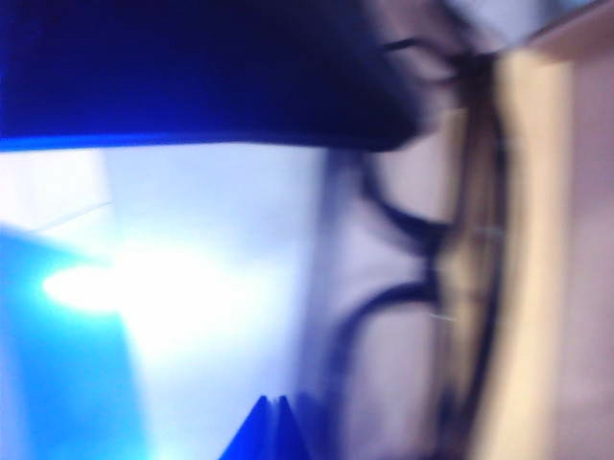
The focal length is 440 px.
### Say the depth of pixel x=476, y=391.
Roughly 144 mm.

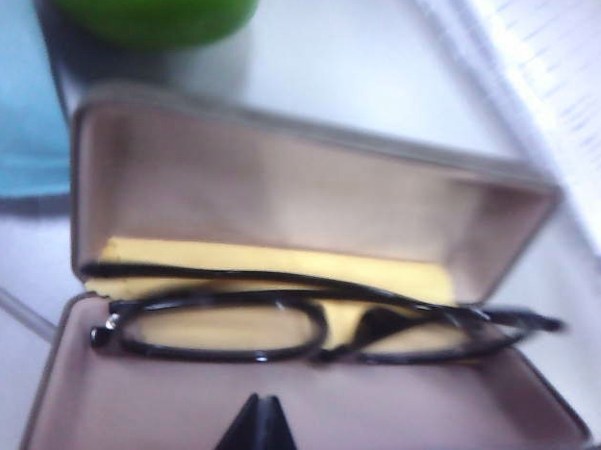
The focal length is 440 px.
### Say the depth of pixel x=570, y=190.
Roughly 223 mm.

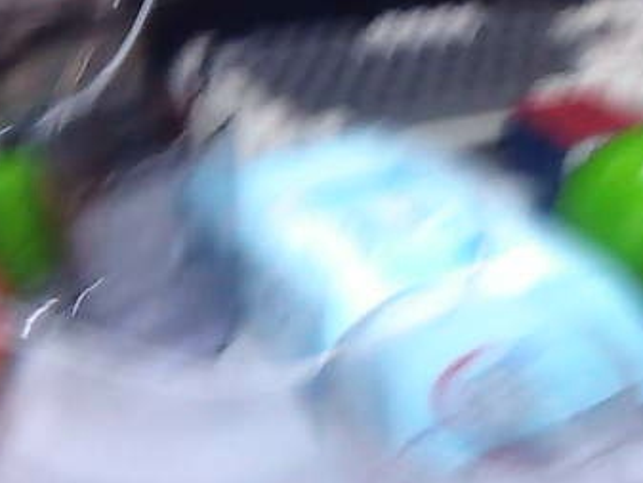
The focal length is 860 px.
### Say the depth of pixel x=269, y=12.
Roughly 606 mm.

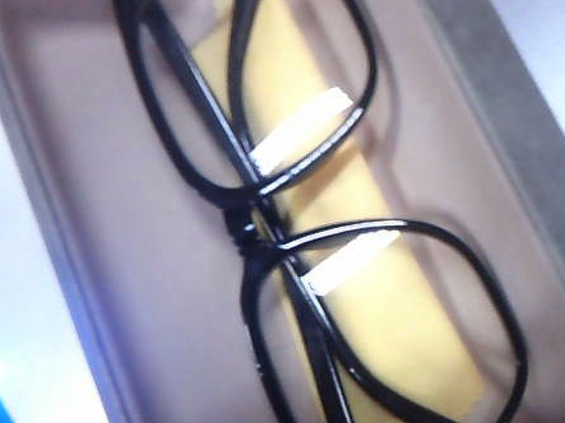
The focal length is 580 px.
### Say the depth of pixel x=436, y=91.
Roughly 120 mm.

